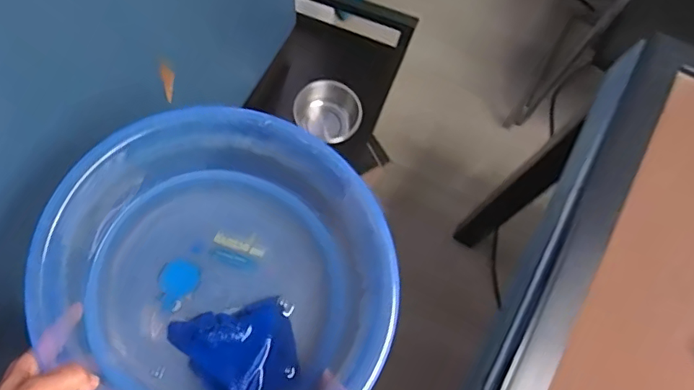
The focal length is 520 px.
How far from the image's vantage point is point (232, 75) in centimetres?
85.8

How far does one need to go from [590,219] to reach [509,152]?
0.849 metres

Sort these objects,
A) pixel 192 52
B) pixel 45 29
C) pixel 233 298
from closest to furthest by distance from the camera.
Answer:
pixel 233 298
pixel 45 29
pixel 192 52

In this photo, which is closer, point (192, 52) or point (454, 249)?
point (192, 52)

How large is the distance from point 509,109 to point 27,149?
1219 millimetres

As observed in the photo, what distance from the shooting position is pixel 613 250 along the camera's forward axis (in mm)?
695

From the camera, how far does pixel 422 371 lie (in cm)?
143.2

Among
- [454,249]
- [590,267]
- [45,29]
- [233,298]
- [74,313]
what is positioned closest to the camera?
[74,313]

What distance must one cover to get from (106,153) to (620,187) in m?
0.621

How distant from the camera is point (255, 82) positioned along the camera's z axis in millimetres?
935

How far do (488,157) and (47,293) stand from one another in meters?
1.336

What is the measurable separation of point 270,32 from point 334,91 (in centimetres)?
18.8

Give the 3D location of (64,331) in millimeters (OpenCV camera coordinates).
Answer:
(-258, 125, 431)

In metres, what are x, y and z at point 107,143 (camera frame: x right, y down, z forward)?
(-0.220, -0.048, 0.452)

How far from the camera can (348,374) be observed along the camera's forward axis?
46.6 centimetres

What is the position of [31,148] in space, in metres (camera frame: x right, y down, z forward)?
(-0.420, -0.064, 0.637)

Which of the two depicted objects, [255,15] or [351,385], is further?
[255,15]

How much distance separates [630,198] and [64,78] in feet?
2.411

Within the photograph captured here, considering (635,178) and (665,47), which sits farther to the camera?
(665,47)

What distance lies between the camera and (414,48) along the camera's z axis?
4.287 feet

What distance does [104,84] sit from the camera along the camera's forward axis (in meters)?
0.704

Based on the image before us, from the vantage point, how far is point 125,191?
0.491 m

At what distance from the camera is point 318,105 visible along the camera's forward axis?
3.503 feet
